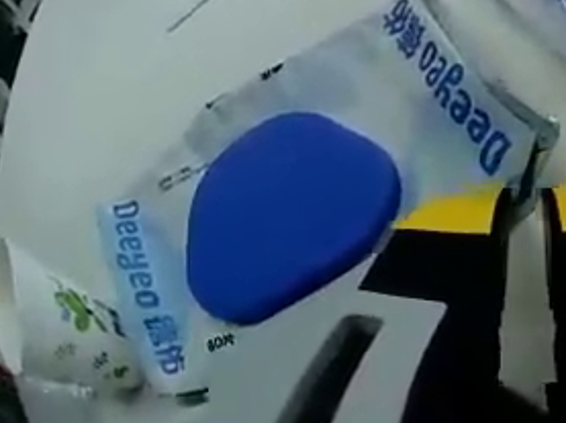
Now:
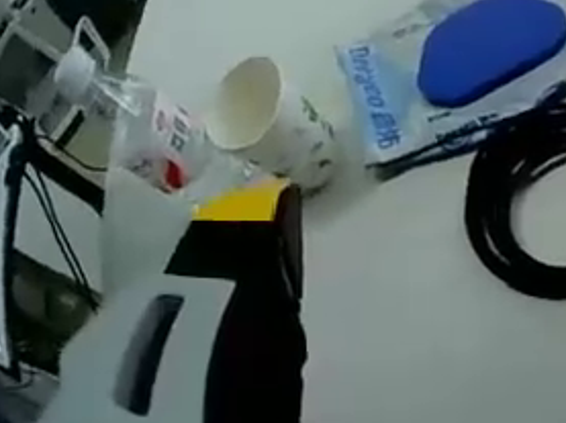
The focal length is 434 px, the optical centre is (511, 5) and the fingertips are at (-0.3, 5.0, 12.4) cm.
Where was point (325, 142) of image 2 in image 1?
[111, 349]
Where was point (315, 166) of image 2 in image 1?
[111, 377]
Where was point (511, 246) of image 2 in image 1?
out of view
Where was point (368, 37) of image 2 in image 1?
[136, 185]
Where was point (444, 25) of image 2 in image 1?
[214, 174]
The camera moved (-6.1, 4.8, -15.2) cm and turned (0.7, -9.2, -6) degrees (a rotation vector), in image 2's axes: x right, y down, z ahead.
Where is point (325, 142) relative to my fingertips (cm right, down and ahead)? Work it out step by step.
In image 1: (111, 349)
Lens distortion: too large to triangulate
Depth ≈ 25.8 cm
Right of the camera ≈ -12.3 cm
Down from the camera ≈ 9.0 cm
From the fingertips = (right, down, depth) - fingertips = (-12.3, 9.0, 25.8) - (-0.3, 5.0, 12.4) = (-12.0, 4.0, 13.4) cm
If I closed now, would that point be between the fingertips? no
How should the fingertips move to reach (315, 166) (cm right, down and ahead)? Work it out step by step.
In image 1: (111, 377)
Lens distortion: too large to triangulate
Depth ≈ 24.8 cm
Right of the camera ≈ -12.8 cm
Down from the camera ≈ 10.5 cm
From the fingertips = (right, down, depth) - fingertips = (-12.8, 10.5, 24.8) - (-0.3, 5.0, 12.4) = (-12.5, 5.5, 12.4) cm
If I closed now, would that point be between the fingertips? no
